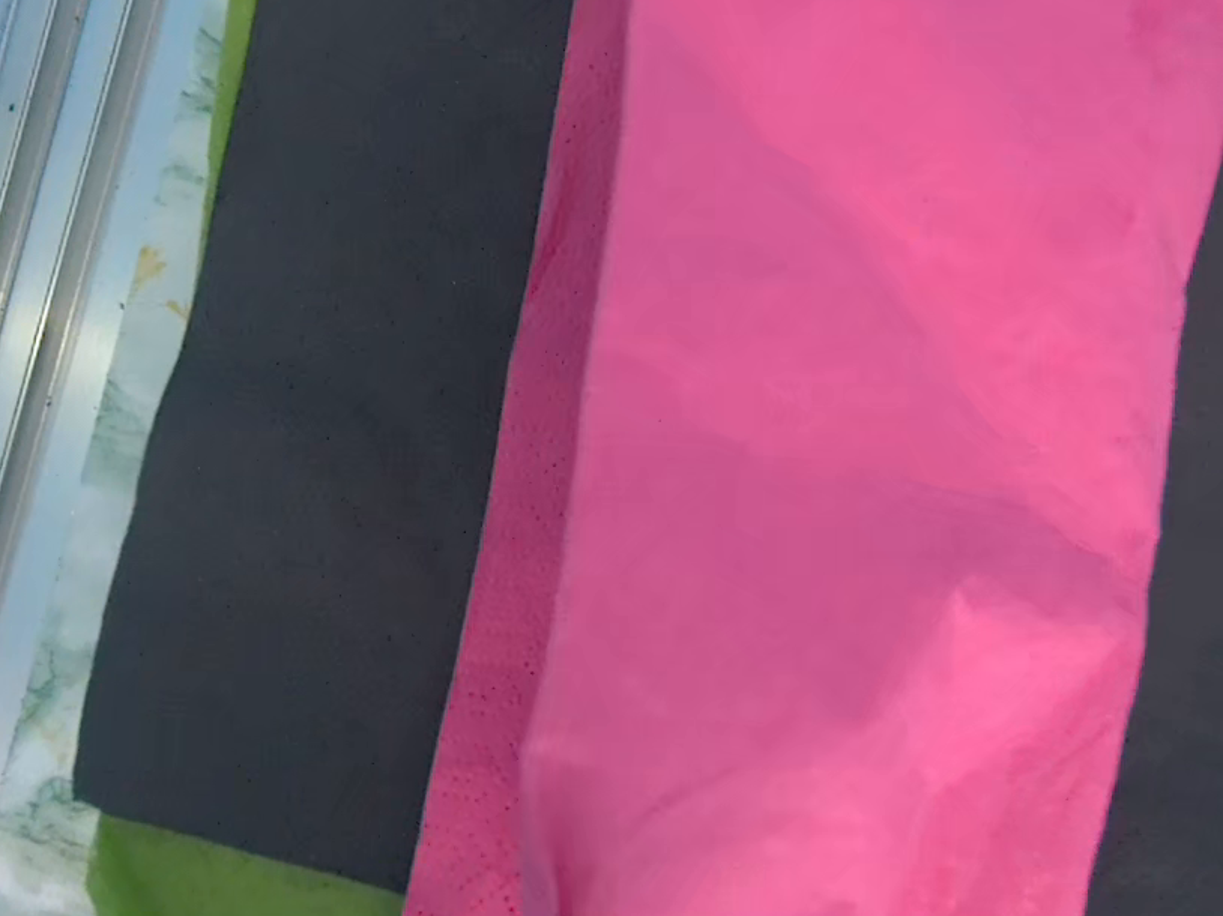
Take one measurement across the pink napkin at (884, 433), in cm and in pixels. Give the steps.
Physical size ≈ 9.2 cm
Opposite edges: (515, 365), (1160, 485)
Apparent size = sqrt((1160 - 515)^2 + (485 - 365)^2) = 656 px
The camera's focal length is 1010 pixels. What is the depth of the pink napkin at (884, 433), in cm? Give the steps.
Depth = focal length * physical size / apparent size = 1010 * 9.2 / 656 = 14.2 cm
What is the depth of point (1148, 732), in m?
0.152
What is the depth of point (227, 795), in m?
0.154
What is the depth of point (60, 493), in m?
0.267
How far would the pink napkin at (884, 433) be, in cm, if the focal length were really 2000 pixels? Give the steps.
Depth = focal length * physical size / apparent size = 2000 * 9.2 / 656 = 28.0 cm
